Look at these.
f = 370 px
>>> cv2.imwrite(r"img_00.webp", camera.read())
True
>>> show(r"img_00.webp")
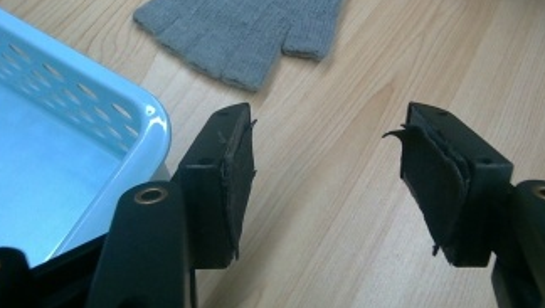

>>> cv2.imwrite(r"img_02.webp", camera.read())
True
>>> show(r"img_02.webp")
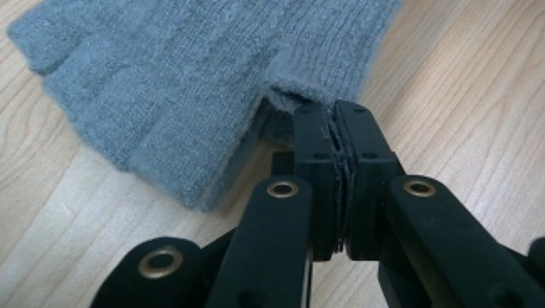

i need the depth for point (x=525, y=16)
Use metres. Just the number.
0.162
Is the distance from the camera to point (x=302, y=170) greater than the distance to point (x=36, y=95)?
no
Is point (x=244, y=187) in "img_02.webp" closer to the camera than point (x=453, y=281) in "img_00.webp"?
yes
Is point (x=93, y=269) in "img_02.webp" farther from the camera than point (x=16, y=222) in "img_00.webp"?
no
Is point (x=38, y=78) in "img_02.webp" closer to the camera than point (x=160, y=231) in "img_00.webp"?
no
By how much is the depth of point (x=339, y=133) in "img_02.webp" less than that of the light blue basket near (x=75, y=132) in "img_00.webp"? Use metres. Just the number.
0.105
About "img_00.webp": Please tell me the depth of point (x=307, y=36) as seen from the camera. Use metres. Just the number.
0.227
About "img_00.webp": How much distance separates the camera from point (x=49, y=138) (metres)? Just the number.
0.199
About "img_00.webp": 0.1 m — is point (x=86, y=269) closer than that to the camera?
yes
